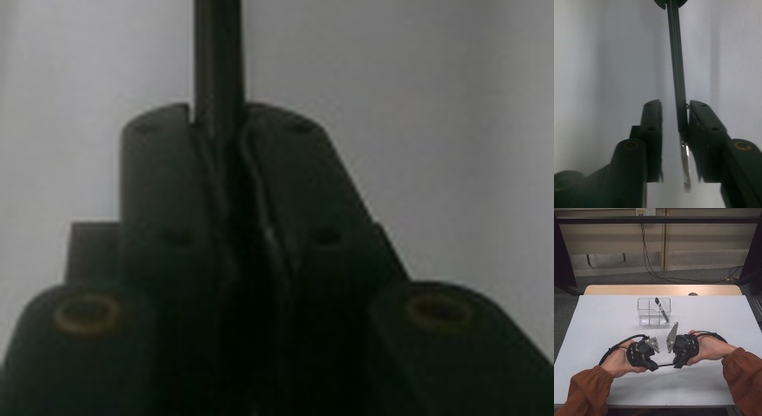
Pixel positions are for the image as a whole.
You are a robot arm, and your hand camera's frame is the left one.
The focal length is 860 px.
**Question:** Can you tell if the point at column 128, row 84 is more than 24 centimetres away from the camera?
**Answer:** no

